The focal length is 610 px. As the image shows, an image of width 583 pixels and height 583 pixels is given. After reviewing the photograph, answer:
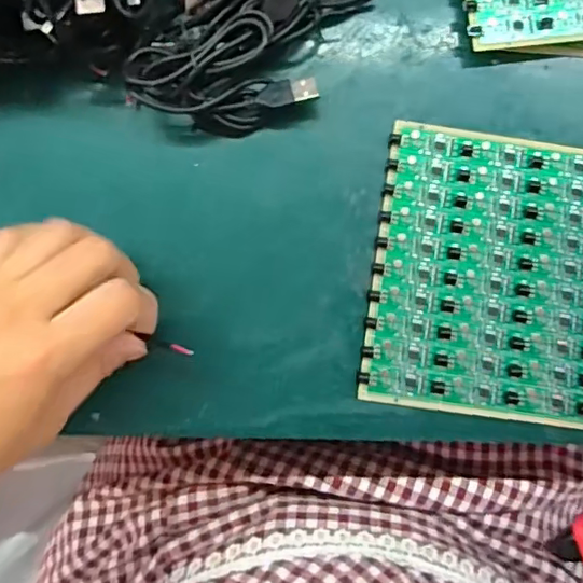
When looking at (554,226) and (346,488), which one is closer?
(554,226)

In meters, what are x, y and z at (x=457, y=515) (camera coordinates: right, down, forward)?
(0.106, 0.137, 0.404)

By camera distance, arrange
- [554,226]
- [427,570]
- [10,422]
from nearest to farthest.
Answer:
[10,422] → [554,226] → [427,570]

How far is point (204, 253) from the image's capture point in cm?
31.6

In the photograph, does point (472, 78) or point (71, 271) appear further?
point (472, 78)

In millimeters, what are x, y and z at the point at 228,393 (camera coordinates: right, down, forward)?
(-29, 48, 317)

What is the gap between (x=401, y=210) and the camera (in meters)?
0.308

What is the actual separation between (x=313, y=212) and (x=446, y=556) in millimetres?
217

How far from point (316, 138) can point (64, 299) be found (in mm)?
144

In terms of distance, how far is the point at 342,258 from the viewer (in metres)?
0.313

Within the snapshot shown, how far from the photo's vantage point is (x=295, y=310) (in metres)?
0.316

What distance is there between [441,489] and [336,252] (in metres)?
0.173

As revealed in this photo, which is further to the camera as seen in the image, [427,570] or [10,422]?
[427,570]

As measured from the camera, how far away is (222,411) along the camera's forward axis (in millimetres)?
318

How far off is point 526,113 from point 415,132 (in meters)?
0.063

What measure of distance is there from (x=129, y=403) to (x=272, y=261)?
9.5 cm

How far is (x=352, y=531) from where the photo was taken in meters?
0.379

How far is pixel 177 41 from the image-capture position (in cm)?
29.2

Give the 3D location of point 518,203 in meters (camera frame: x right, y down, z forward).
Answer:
(0.119, -0.047, 0.306)

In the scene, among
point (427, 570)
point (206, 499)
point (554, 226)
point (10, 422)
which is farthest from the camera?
point (206, 499)

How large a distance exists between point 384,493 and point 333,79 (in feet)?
0.815

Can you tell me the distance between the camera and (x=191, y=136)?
1.042 ft

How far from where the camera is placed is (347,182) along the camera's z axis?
0.312 m
